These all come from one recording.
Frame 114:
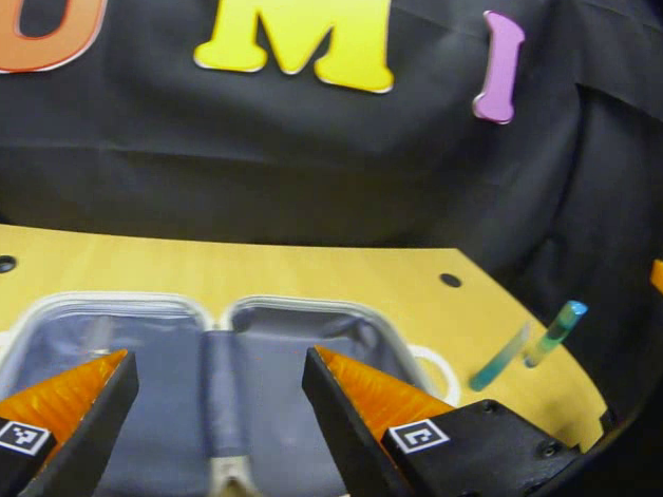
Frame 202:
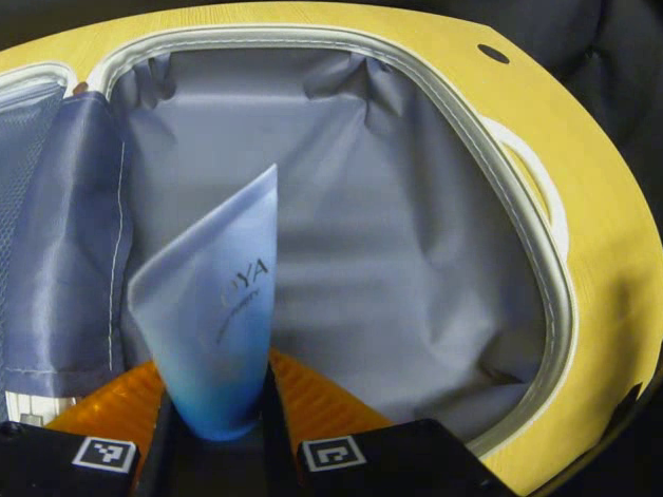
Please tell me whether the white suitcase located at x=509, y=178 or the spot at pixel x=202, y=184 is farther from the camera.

I'd go with the spot at pixel x=202, y=184.

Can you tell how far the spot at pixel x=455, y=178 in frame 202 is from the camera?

The camera is 17.1 centimeters from the spot at pixel x=455, y=178 in frame 202.

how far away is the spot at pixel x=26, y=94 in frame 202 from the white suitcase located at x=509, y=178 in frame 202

Around 28.4 centimeters.

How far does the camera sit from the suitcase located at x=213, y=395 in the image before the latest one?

Roughly 23.6 centimeters from the viewpoint.

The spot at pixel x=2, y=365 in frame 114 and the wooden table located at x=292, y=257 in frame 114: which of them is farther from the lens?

The wooden table located at x=292, y=257 in frame 114 lies farther out.

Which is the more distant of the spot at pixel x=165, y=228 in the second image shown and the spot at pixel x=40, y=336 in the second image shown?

The spot at pixel x=165, y=228 in the second image shown is further away.

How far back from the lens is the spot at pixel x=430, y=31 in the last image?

That's 35.7 centimeters.

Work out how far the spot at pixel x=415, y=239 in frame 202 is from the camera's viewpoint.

The depth is 18.6 centimeters.

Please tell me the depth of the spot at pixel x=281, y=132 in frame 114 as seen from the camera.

The camera is 49.3 centimeters from the spot at pixel x=281, y=132 in frame 114.

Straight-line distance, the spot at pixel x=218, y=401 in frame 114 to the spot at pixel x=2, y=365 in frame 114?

I'd say 18.5 centimeters.

